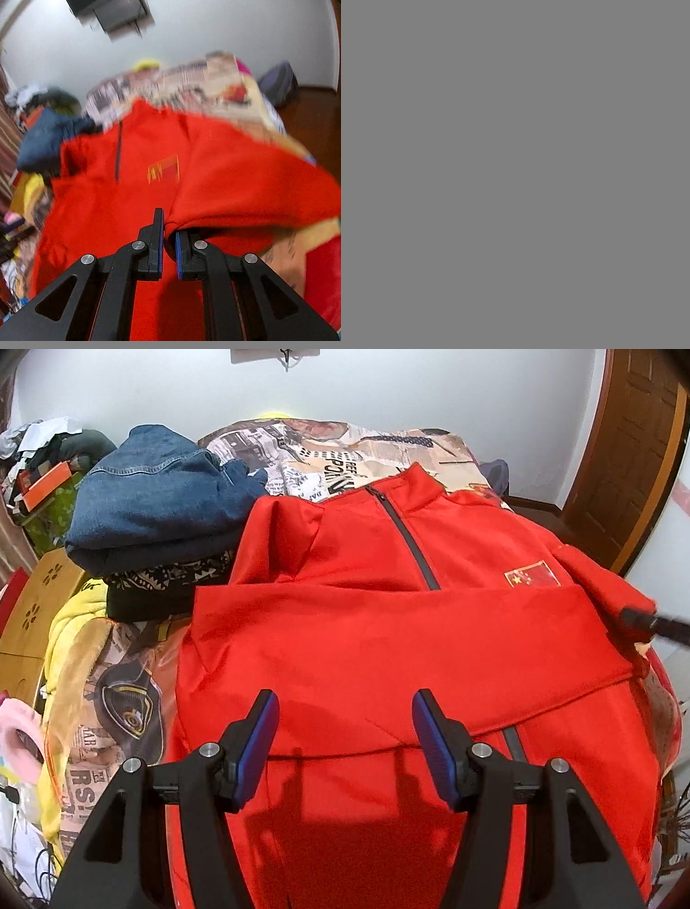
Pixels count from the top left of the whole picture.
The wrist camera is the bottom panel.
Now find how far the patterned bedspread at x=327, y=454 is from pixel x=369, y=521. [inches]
14.7 in.
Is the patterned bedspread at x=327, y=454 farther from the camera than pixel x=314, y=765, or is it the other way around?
The patterned bedspread at x=327, y=454.
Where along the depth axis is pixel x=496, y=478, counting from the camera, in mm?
1175 mm.
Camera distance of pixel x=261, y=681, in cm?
23.4 cm.
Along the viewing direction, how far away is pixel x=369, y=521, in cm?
31.2 cm.
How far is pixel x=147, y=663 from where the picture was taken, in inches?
11.3 in.
